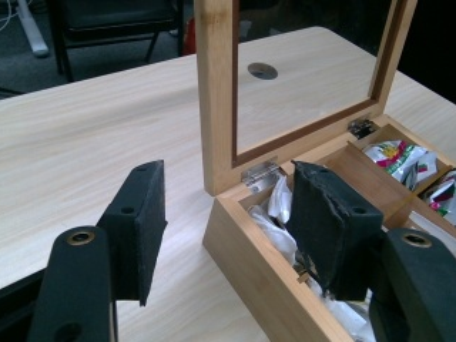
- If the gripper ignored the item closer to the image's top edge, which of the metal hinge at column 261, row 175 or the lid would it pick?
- the metal hinge
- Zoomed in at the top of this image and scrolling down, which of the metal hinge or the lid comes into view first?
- the lid
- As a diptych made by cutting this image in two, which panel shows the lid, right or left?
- right
